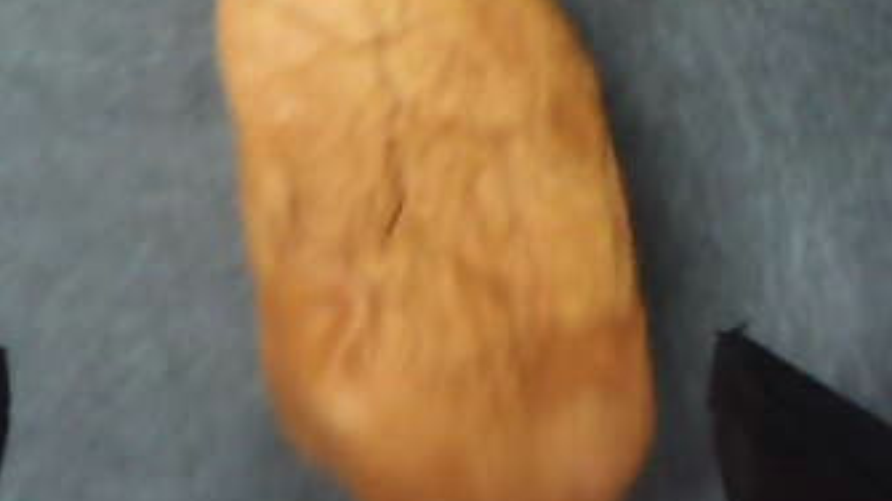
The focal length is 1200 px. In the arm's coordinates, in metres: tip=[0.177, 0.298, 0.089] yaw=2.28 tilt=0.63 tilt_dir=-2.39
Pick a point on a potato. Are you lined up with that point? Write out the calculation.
Potato: pixel (430, 203)
Where the gripper would land if it went straight down: (370, 381)
Offset right in the image ≈ 0.007 m
Offset up in the image ≈ 0.020 m
Image right, in the arm's axes = (cos(yaw), sin(yaw)) = (cos(2.28), sin(2.28)) = (-0.651, 0.759)
Image up, in the arm's axes = (-sin(yaw), cos(yaw)) = (-0.759, -0.651)
Move = offset right · image right + offset up · image up = 0.007 · (-0.651, 0.759) + 0.020 · (-0.759, -0.651) = (-0.020, -0.008) m
Goal = tip + move = (0.177, 0.298) + (-0.020, -0.008) = (0.157, 0.290) m
Length of the move = √((-0.020)² + (-0.008)²) = 0.022 m
Lined up (within 0.02 m)? 0.022 ≥ 0.02, so no
